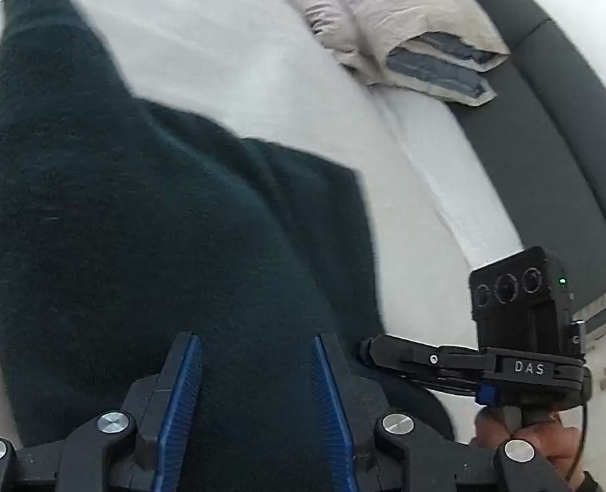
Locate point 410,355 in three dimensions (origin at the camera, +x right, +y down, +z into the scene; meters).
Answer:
(0.058, 0.058, 0.209)

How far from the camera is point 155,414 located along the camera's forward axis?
0.08 metres

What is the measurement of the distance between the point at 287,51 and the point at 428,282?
39.8cm

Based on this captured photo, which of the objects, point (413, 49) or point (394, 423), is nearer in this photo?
point (394, 423)

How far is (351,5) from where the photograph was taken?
0.83 metres

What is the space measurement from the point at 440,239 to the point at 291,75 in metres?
0.40

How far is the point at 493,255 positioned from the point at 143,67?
3.145 feet

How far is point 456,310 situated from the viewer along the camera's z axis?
61.9 centimetres

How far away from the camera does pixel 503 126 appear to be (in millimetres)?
1275

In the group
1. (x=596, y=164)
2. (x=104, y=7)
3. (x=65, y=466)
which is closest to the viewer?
(x=65, y=466)

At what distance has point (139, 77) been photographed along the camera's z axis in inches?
10.18

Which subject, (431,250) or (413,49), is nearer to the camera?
(431,250)

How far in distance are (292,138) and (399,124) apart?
0.66m

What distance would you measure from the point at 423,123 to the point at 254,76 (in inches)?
28.02

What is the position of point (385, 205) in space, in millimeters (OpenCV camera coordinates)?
(114, -55, 559)

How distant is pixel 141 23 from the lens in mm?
294

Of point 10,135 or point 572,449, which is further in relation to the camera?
point 572,449

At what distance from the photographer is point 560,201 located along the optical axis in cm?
120.8

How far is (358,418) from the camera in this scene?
0.08 m

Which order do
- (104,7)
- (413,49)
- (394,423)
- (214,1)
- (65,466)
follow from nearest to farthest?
(65,466)
(394,423)
(104,7)
(214,1)
(413,49)

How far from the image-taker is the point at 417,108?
1027mm

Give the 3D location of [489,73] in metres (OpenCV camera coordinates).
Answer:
(0.686, -0.614, 1.291)

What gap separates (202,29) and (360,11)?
581mm
